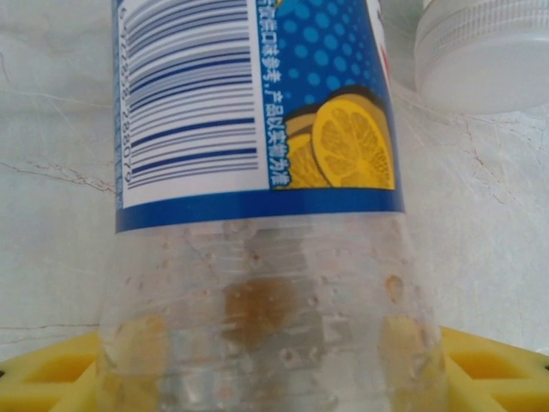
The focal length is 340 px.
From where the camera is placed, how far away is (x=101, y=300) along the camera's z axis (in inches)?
3.67

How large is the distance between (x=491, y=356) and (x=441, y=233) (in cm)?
4.9

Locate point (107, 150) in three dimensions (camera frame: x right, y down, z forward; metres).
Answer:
(-0.047, -0.016, 0.098)

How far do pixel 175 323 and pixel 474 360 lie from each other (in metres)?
0.062

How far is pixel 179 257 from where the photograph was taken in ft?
0.187

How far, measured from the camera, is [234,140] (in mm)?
57

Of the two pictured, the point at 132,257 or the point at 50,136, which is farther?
the point at 50,136

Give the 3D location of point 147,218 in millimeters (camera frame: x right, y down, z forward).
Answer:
(-22, 2, 60)

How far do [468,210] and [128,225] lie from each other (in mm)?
106

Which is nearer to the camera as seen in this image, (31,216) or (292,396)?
(292,396)

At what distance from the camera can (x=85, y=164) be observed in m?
0.097

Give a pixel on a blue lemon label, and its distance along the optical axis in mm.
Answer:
[257, 103], 58 mm

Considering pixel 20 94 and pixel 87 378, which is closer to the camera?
pixel 87 378

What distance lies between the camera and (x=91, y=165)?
0.317 feet

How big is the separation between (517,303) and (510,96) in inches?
2.66

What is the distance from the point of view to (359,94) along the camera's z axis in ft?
0.208

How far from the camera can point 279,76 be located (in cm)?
5.8

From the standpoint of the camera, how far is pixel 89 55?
3.94 inches
